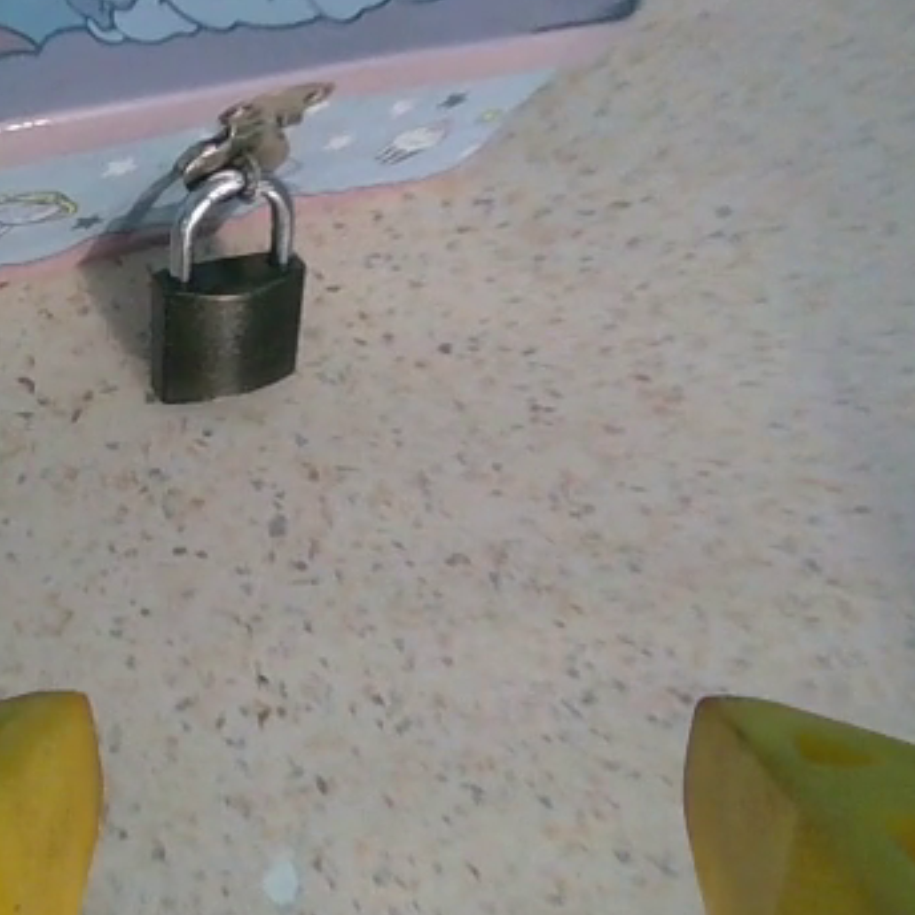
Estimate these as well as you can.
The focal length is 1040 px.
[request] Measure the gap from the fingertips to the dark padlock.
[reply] 5.0in.
